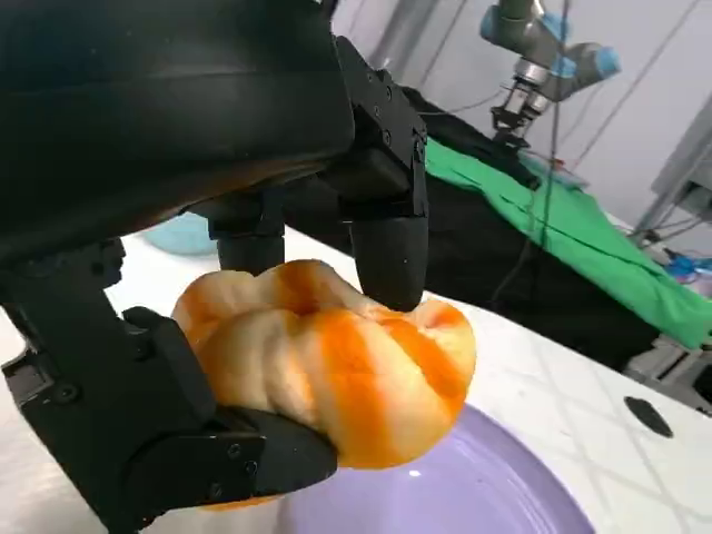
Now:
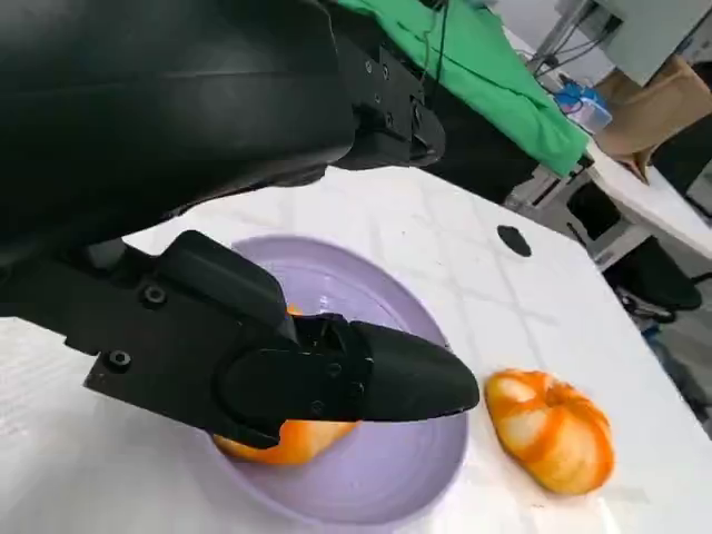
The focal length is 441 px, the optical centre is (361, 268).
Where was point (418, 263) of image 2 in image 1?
[541, 430]
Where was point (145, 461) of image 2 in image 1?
out of view
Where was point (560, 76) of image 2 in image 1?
[664, 250]
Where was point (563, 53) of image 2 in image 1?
[665, 229]
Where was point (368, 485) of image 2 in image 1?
out of view
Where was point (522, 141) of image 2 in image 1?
[639, 308]
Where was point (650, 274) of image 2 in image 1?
out of view
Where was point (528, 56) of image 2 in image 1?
[628, 231]
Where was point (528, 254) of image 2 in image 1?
[669, 434]
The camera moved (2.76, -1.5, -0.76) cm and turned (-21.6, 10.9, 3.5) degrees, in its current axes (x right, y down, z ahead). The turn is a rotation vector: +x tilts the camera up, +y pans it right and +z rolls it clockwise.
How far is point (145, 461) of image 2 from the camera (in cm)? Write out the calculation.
Match in image 1: out of view, so can't triangulate
Depth ≈ 20.7 cm
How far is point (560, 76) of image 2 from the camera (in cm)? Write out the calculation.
Match in image 1: (664, 250)
Lens distortion: small
Corrected for the turn = (664, 250) rotated by (21.6, -10.9, -3.5) degrees = (568, 67)
Parallax in y = 67 - 76 = -9 px, too small to triangulate
Depth ≈ 144.8 cm
